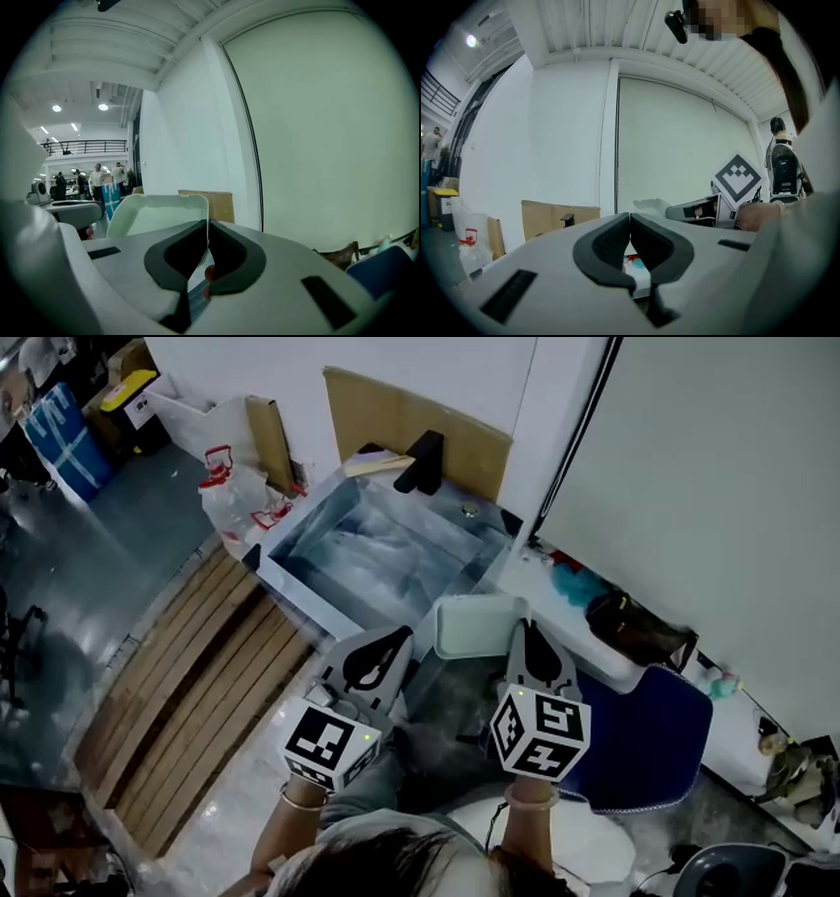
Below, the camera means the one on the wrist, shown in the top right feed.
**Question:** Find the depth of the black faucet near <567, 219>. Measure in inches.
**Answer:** Approximately 15.4 in.

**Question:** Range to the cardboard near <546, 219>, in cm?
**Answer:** It's 49.3 cm away.

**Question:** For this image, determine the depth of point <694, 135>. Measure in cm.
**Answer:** I'd say 108.8 cm.

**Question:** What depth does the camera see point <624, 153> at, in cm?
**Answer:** Looks like 89.6 cm.

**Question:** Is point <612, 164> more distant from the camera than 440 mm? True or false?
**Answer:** true

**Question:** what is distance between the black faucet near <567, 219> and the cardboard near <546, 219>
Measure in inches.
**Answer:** That's roughly 11.6 in.

